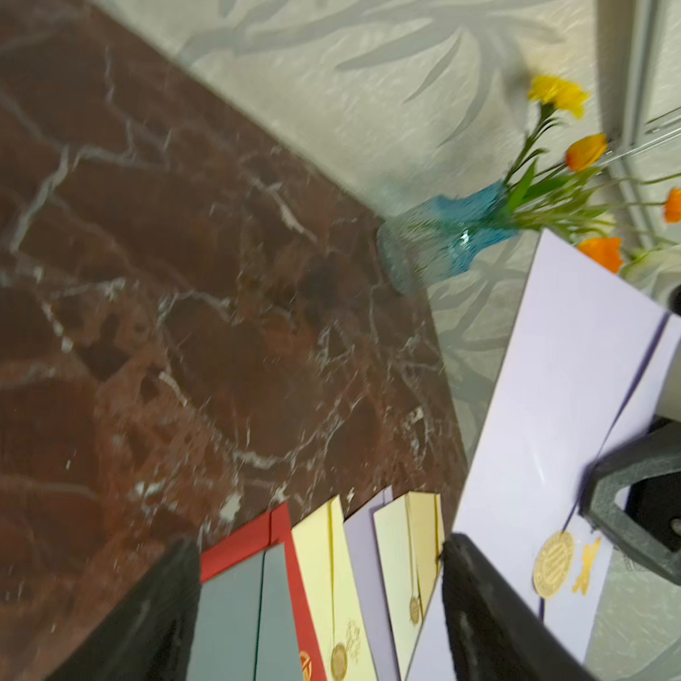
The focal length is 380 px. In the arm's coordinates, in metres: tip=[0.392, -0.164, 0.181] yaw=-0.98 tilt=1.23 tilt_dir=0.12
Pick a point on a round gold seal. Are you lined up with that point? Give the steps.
Round gold seal: pixel (555, 557)
Where the gripper would land if lowered straight down: (48, 565)
Offset right in the picture ≈ 0.109 m
Offset up in the picture ≈ 0.001 m
Picture right, in the arm's axes = (cos(yaw), sin(yaw)) = (cos(-0.98), sin(-0.98)) = (0.557, -0.830)
Picture up, in the arm's axes = (-sin(yaw), cos(yaw)) = (0.830, 0.557)
Move = offset right × picture right + offset up × picture up = 0.109 × (0.557, -0.830) + 0.001 × (0.830, 0.557) = (0.062, -0.090) m
Goal = tip + move = (0.392, -0.164) + (0.062, -0.090) = (0.454, -0.254) m
Length of the move = √(0.062² + (-0.090)²) = 0.109 m
Lined up (within 0.02 m)? 0.109 ≥ 0.02, so no
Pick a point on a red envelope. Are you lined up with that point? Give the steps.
Red envelope: pixel (268, 530)
Where the gripper would land if lowered straight down: (48, 565)
Offset right in the picture ≈ 0.147 m
Offset up in the picture ≈ 0.025 m
Picture right, in the arm's axes = (cos(yaw), sin(yaw)) = (cos(-0.98), sin(-0.98)) = (0.557, -0.830)
Picture up, in the arm's axes = (-sin(yaw), cos(yaw)) = (0.830, 0.557)
Move = offset right × picture right + offset up × picture up = 0.147 × (0.557, -0.830) + 0.025 × (0.830, 0.557) = (0.103, -0.108) m
Goal = tip + move = (0.392, -0.164) + (0.103, -0.108) = (0.495, -0.272) m
Length of the move = √(0.103² + (-0.108)²) = 0.149 m
Lined up (within 0.02 m)? 0.149 ≥ 0.02, so no
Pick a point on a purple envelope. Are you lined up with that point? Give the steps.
Purple envelope: pixel (358, 526)
Where the gripper would land if lowered straight down: (48, 565)
Offset right in the picture ≈ 0.277 m
Offset up in the picture ≈ 0.037 m
Picture right, in the arm's axes = (cos(yaw), sin(yaw)) = (cos(-0.98), sin(-0.98)) = (0.557, -0.830)
Picture up, in the arm's axes = (-sin(yaw), cos(yaw)) = (0.830, 0.557)
Move = offset right × picture right + offset up × picture up = 0.277 × (0.557, -0.830) + 0.037 × (0.830, 0.557) = (0.185, -0.209) m
Goal = tip + move = (0.392, -0.164) + (0.185, -0.209) = (0.577, -0.373) m
Length of the move = √(0.185² + (-0.209)²) = 0.279 m
Lined up (within 0.02 m)? 0.279 ≥ 0.02, so no
